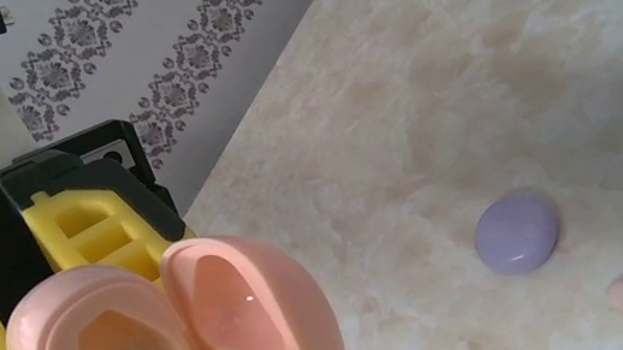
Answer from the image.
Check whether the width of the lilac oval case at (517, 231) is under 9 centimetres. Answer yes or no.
yes
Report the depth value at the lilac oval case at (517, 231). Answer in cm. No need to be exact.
approximately 32 centimetres
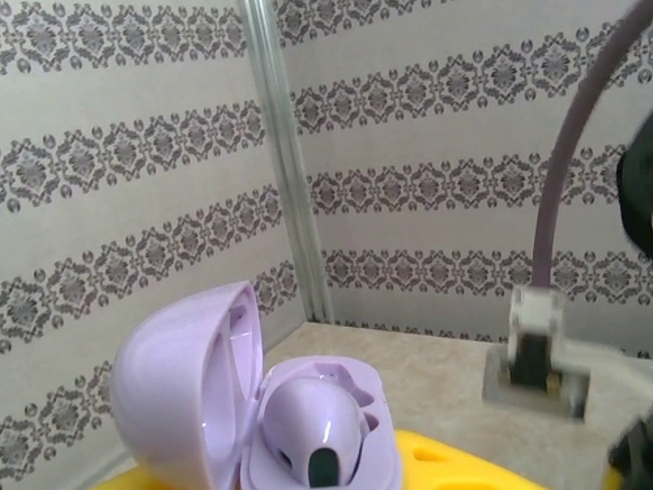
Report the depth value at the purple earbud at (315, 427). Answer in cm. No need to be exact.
approximately 6 centimetres
